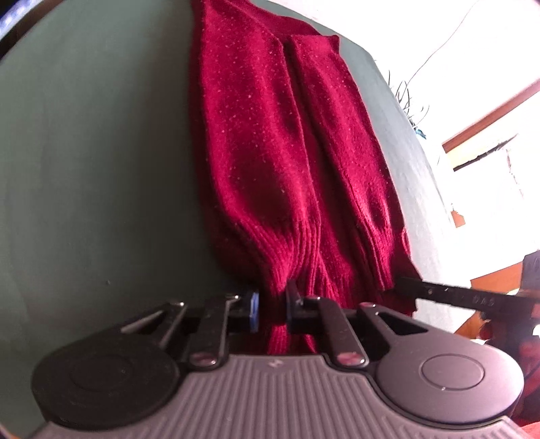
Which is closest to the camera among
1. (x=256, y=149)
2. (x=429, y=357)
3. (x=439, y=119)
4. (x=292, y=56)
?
(x=429, y=357)

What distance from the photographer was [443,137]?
1.13m

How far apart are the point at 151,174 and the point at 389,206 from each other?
24.4 centimetres

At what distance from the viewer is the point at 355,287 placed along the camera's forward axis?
0.659 feet

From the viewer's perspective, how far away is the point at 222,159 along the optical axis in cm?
16.3

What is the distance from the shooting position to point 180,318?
0.257ft

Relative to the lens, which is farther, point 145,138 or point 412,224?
point 412,224

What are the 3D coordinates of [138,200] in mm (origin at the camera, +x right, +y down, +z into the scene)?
(-89, -17, 136)

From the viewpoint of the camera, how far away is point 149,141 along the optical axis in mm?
153

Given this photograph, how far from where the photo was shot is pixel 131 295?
115 mm

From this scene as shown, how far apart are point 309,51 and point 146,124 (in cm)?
30.3

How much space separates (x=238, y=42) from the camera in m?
0.23

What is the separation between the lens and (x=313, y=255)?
0.16 meters

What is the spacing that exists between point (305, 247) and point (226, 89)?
152mm

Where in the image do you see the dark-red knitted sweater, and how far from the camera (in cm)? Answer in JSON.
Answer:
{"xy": [287, 162], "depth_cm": 18.6}

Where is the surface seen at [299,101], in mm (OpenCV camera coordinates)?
(23, -147, 264)

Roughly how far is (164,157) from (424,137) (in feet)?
3.69

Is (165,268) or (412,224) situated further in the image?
(412,224)
